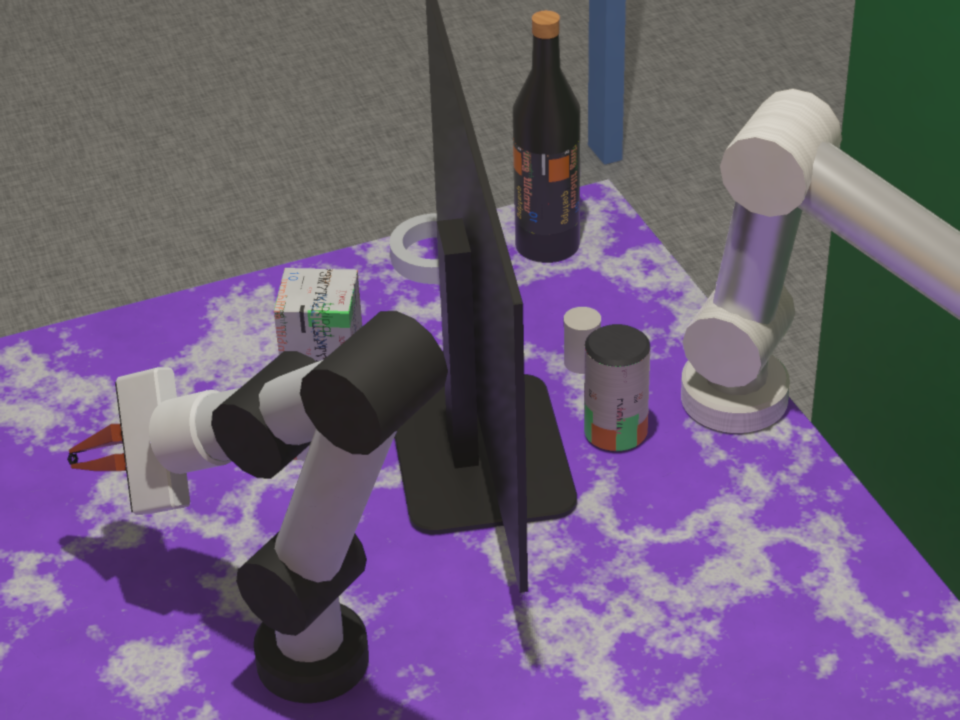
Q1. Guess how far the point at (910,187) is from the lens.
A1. 2.41 metres

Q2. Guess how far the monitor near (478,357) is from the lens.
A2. 1.90 metres

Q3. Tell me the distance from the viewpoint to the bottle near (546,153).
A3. 2.19 metres

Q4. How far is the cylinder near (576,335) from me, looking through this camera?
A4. 2.10 metres

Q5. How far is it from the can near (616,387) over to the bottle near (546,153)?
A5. 0.34 metres

